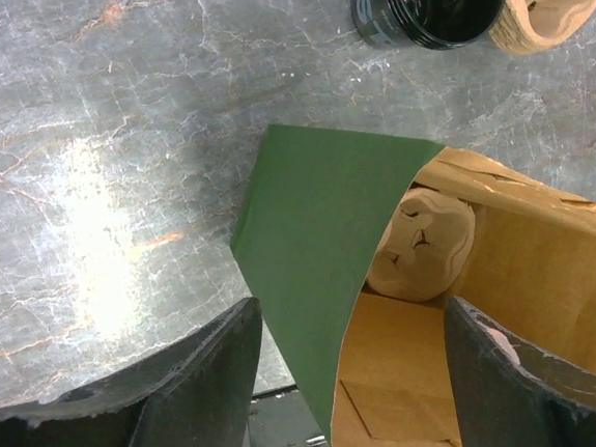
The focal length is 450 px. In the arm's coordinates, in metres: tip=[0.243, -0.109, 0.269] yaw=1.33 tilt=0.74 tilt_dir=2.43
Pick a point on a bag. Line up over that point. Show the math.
Bag: pixel (583, 278)
Going straight down, the gripper lands at: (322, 280)
Gap right in the picture ≈ 0.212 m
Gap up in the picture ≈ -0.043 m
Picture right, in the arm's axes = (cos(yaw), sin(yaw)) = (cos(1.33), sin(1.33)) = (0.238, 0.971)
Picture up, in the arm's axes = (-sin(yaw), cos(yaw)) = (-0.971, 0.238)
Move = gap right × picture right + gap up × picture up = 0.212 × (0.238, 0.971) + (-0.043) × (-0.971, 0.238) = (0.092, 0.196) m
Goal = tip + move = (0.243, -0.109) + (0.092, 0.196) = (0.335, 0.087) m
Distance to move = √(0.092² + 0.196²) = 0.217 m
Lined up before moving (within 0.02 m)? 0.217 ≥ 0.02, so no
